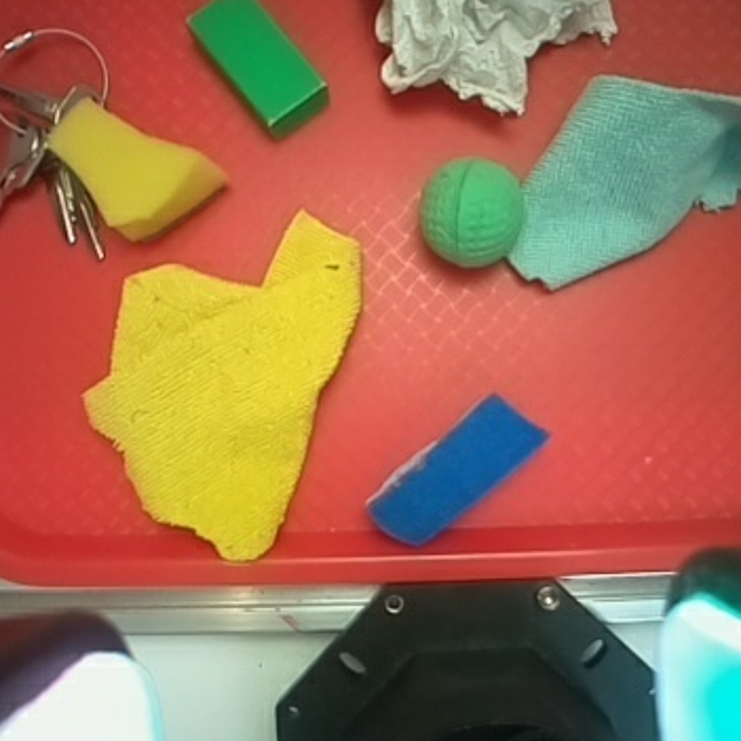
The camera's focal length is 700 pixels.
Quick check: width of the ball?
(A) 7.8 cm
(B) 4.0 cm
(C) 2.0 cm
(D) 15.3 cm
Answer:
(B)
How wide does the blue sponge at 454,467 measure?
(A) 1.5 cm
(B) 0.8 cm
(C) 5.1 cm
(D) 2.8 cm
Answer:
(D)
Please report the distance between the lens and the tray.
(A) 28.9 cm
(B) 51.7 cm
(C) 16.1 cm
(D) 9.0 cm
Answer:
(A)
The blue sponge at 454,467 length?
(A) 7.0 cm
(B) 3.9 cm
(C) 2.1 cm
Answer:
(A)
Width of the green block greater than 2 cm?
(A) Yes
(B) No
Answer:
(A)
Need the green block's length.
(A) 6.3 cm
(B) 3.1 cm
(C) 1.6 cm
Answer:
(A)
